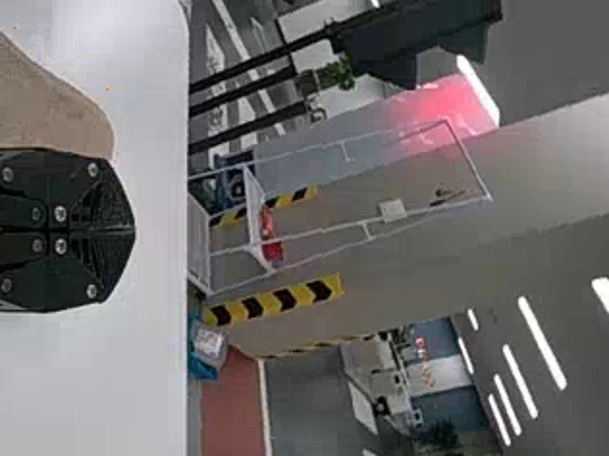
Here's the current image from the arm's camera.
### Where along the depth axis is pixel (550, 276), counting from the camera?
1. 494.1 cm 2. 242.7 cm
2

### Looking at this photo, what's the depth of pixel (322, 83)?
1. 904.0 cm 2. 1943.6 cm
1

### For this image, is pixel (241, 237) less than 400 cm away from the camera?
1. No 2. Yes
2

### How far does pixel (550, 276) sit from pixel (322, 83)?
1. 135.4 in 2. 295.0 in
2

